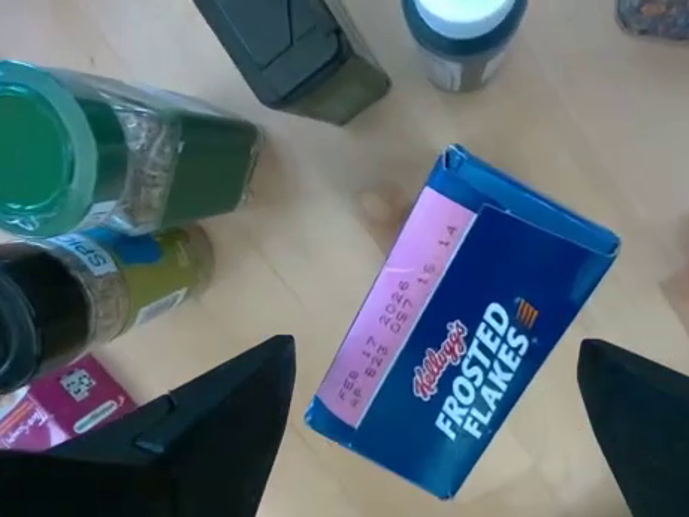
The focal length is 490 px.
Scanning this photo from top to bottom, which of the black-lidded jar @ (20, 316) or the green-lidded jar @ (73, 142) do you reach last? the black-lidded jar
From the camera's view, is it false that the green-lidded jar @ (73, 142) is to the left of the gripper? no
